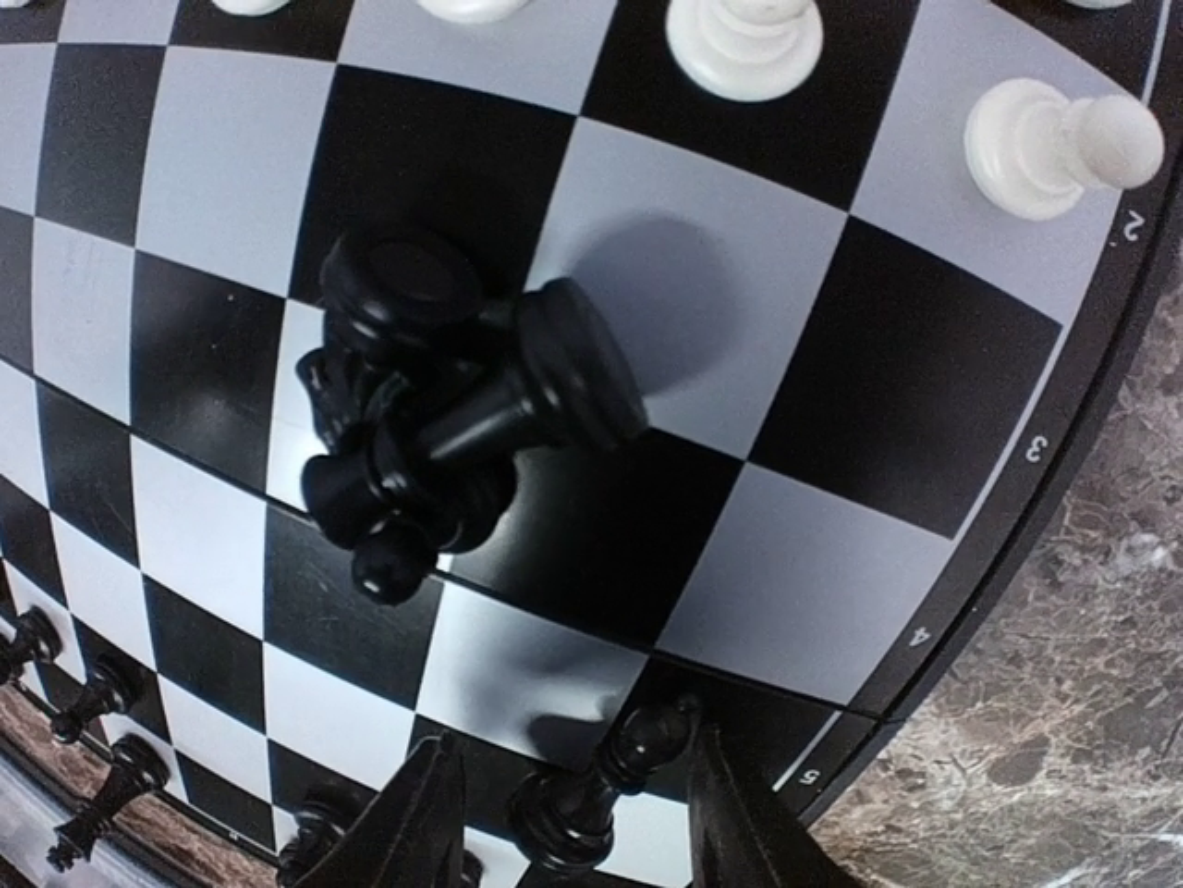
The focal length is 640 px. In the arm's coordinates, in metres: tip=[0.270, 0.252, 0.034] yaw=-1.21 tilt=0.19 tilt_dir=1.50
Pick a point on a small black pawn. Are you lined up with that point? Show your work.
Small black pawn: pixel (113, 692)
Going straight down, the gripper lands at: (576, 767)
Offset right in the picture ≈ -0.116 m
Offset up in the picture ≈ -0.017 m (measured parallel to the ground, though from here the point appears above the landing spot)
Picture right, in the arm's axes = (cos(yaw), sin(yaw)) = (cos(-1.21), sin(-1.21)) = (0.353, -0.936)
Picture up, in the arm's axes = (-sin(yaw), cos(yaw)) = (0.936, 0.353)
Move = offset right × picture right + offset up × picture up = -0.116 × (0.353, -0.936) + (-0.017) × (0.936, 0.353) = (-0.057, 0.103) m
Target = tip + move = (0.270, 0.252) + (-0.057, 0.103) = (0.213, 0.355) m
Distance to move = √((-0.057)² + 0.103²) = 0.118 m
Lined up (within 0.02 m)? 0.118 ≥ 0.02, so no
